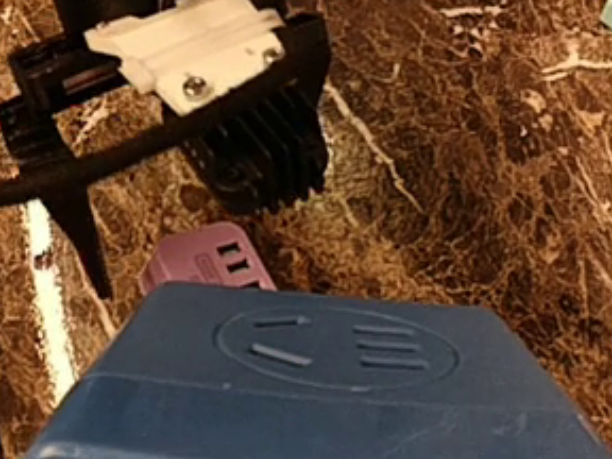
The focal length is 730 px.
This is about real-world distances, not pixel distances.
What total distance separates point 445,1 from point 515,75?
0.215 ft

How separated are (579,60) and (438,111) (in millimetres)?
98

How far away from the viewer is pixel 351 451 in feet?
0.22

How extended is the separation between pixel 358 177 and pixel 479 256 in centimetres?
7.7

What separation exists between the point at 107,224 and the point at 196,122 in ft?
0.70

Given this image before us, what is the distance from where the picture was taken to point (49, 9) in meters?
0.43

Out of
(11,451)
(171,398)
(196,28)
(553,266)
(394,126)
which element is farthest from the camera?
(394,126)

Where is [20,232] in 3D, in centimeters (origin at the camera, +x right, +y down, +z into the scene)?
(-15.7, 0.3, 38.2)

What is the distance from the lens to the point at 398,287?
0.37 m

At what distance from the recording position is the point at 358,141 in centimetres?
39.8

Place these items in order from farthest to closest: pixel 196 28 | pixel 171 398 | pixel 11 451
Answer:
pixel 11 451 > pixel 196 28 > pixel 171 398

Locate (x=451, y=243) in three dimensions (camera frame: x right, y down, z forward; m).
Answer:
(0.076, 0.007, 0.377)

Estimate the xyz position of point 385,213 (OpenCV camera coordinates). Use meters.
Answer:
(0.042, -0.008, 0.383)

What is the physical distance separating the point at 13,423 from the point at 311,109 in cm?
24.8

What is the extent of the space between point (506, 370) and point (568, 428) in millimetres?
16

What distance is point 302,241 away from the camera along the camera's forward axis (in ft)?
1.24

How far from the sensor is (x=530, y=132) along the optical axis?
1.306ft

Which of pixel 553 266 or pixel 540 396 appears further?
pixel 553 266

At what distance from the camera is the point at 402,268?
372 mm

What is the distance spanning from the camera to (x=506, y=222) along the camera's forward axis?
380 millimetres

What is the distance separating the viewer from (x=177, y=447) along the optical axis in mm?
63

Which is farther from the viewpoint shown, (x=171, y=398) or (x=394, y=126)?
(x=394, y=126)

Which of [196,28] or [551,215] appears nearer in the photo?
[196,28]
